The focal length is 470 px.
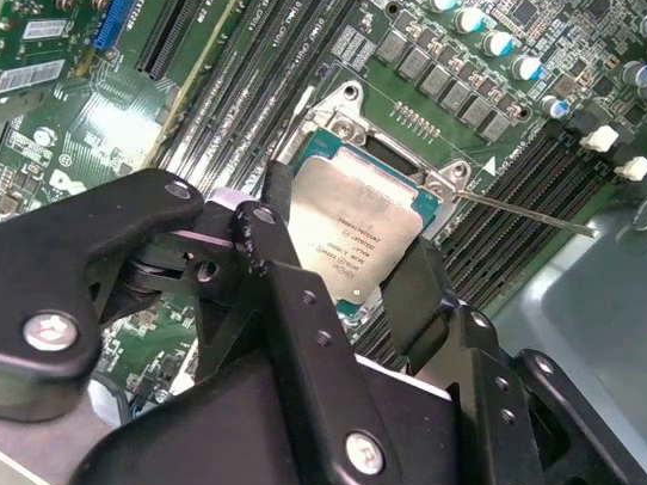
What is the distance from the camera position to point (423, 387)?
3.60 inches

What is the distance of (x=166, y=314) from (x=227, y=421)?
0.591ft

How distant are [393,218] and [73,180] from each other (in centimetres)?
14.1

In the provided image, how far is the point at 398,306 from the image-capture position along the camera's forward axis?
0.469ft

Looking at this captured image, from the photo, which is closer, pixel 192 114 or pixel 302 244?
pixel 302 244

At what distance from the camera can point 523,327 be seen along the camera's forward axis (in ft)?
0.712

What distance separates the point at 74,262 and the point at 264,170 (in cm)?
13.3

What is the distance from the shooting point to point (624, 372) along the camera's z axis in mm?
165

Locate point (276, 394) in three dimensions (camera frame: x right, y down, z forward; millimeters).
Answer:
(-7, 23, 71)

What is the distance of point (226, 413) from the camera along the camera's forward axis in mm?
64

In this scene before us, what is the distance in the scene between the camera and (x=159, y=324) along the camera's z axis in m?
0.233

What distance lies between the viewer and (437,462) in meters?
0.075

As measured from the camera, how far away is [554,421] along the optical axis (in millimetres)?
101

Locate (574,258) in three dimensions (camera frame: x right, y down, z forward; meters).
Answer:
(0.115, 0.007, 0.216)

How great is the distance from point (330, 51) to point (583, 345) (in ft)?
0.496

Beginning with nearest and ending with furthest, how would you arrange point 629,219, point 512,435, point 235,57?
point 512,435
point 235,57
point 629,219

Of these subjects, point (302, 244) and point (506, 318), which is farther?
point (506, 318)

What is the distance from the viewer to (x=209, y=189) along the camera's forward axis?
201 millimetres

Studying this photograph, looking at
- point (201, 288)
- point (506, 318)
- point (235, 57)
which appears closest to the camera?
point (201, 288)

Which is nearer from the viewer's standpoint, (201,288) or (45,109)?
(201,288)

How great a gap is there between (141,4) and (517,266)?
0.628ft

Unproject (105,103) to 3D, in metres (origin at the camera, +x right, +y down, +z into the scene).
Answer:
(-0.087, -0.055, 0.186)

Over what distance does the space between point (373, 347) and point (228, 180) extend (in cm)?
10.9
